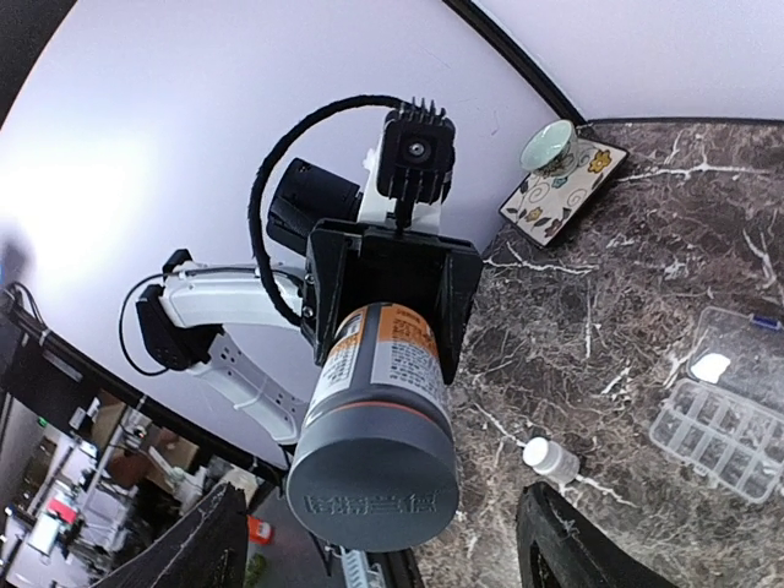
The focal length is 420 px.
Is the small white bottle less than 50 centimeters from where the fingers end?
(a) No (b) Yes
(b)
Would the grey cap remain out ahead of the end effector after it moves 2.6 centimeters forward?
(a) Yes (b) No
(b)
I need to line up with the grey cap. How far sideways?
0.3 centimeters to the left.
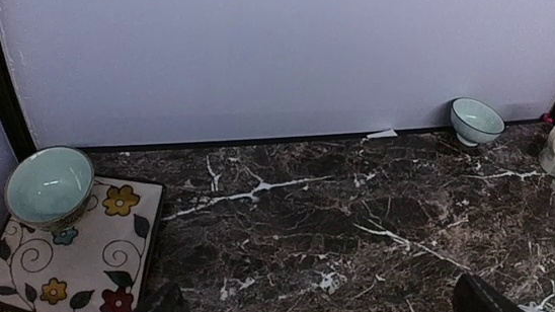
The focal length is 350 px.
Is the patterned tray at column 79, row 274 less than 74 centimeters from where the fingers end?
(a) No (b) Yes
(b)
